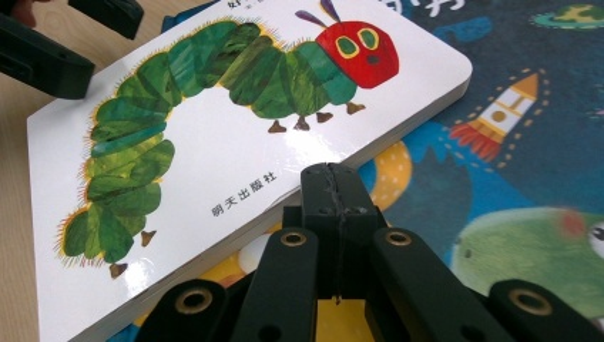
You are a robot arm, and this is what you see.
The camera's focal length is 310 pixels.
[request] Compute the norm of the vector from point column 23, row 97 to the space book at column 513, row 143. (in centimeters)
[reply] About 35.3 centimeters.
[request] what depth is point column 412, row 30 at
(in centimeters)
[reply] Looks like 11.9 centimeters.
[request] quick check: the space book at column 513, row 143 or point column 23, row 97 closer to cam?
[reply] The space book at column 513, row 143 is in front.
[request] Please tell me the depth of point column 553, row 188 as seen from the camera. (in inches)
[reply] Looks like 3.8 inches.
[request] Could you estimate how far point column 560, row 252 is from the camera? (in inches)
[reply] Around 3.5 inches.
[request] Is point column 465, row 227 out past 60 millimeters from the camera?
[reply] Yes.
